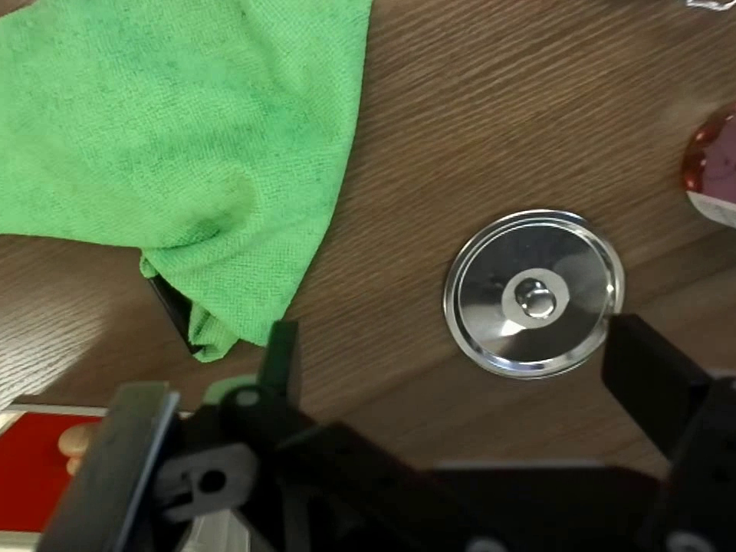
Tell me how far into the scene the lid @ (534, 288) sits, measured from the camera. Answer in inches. It's roughly 12.0 in from the lens.
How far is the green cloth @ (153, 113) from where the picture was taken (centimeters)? About 26.5 cm.
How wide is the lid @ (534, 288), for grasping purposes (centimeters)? 9.5 cm, roughly.
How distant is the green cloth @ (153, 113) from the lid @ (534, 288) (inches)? ~8.4 in
